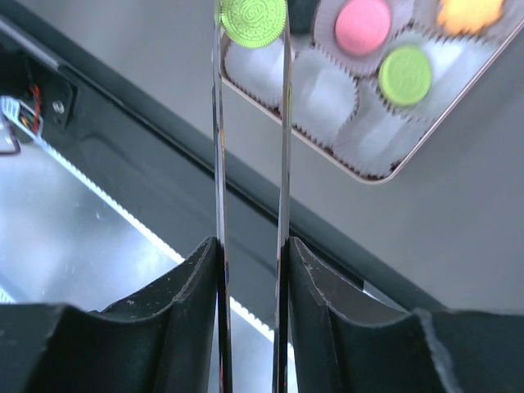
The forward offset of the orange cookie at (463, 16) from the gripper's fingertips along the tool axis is 16.7 centimetres.
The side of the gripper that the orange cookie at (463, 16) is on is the right.
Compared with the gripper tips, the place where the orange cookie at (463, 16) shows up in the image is higher.
